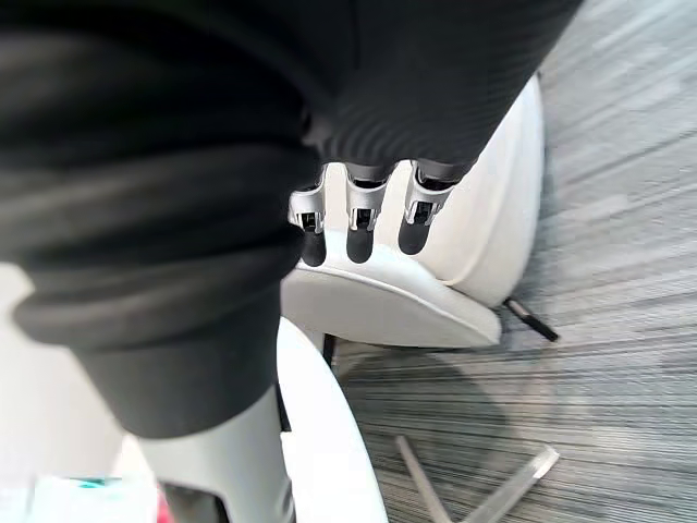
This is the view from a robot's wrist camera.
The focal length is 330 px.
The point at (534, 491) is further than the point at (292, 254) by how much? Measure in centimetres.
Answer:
approximately 50.6 centimeters
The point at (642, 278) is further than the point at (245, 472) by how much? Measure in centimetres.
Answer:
approximately 46.8 centimeters
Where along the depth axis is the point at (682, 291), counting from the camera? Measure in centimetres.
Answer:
approximately 49.3 centimeters
